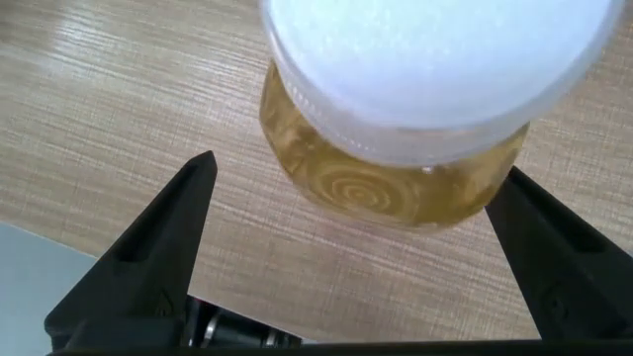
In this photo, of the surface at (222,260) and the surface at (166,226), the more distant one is the surface at (222,260).
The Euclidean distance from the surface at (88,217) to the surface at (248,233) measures 124 mm.
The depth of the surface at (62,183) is 242 mm.
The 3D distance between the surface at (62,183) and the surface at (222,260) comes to 140 mm.
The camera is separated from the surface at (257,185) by 219 mm.
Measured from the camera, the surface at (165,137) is 232 mm away.
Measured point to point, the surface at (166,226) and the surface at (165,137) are 168 mm apart.
